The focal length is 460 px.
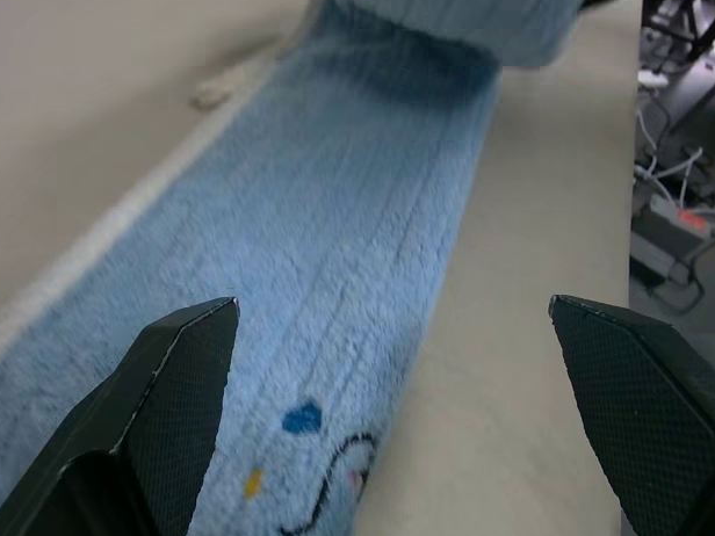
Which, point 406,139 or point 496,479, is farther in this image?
point 406,139

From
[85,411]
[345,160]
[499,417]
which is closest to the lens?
[85,411]

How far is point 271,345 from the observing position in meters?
0.130

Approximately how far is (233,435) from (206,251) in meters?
0.059

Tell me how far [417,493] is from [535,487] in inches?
1.45

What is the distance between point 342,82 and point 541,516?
19.3 cm

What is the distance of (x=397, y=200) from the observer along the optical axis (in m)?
0.180

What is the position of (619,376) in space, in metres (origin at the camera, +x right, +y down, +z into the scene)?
(0.044, 0.018, 0.077)

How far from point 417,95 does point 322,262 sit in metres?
0.117

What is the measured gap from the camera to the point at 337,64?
8.89 inches

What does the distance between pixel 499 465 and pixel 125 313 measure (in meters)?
0.117

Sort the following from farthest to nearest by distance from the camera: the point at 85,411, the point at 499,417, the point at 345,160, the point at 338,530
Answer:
the point at 345,160 → the point at 499,417 → the point at 338,530 → the point at 85,411

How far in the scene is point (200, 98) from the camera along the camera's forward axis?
200 millimetres

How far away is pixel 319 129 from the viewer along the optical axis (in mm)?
197

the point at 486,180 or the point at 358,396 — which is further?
the point at 486,180

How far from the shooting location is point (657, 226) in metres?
1.034

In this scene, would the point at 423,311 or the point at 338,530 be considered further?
the point at 423,311

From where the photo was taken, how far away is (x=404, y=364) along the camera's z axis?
14.1 cm

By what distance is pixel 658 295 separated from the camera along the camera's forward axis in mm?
1005

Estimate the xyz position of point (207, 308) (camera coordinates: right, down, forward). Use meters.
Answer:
(-0.029, 0.008, 0.089)

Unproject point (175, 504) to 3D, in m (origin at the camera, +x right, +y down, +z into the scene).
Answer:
(-0.027, 0.036, 0.068)

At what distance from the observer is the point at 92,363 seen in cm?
11.9

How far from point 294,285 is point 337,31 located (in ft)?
0.527
